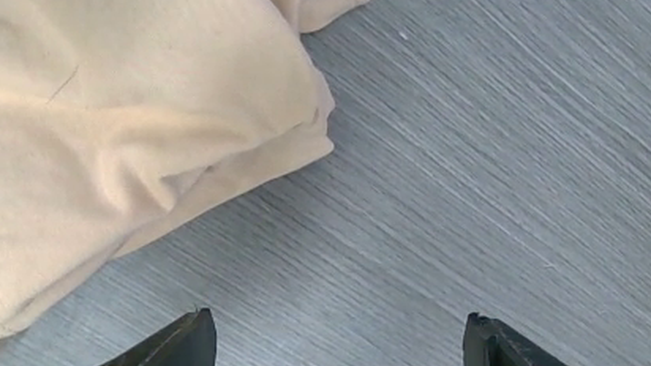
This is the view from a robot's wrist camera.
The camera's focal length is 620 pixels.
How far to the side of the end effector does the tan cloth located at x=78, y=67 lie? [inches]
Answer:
left by 3 inches
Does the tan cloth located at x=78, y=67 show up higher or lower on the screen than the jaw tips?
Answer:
higher
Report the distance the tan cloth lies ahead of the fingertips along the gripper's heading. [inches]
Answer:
~4 inches
